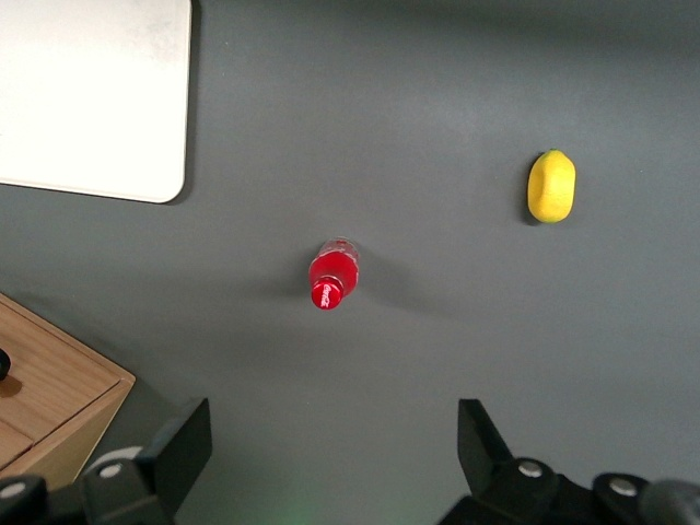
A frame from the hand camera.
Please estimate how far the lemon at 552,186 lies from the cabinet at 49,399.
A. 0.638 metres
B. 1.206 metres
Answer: A.
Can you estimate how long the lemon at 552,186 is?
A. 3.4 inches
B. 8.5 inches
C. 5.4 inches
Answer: A.
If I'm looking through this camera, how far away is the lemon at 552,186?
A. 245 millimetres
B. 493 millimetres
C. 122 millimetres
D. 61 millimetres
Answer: B.
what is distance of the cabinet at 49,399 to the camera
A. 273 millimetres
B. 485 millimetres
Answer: B.
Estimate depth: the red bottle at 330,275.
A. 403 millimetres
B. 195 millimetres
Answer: A.
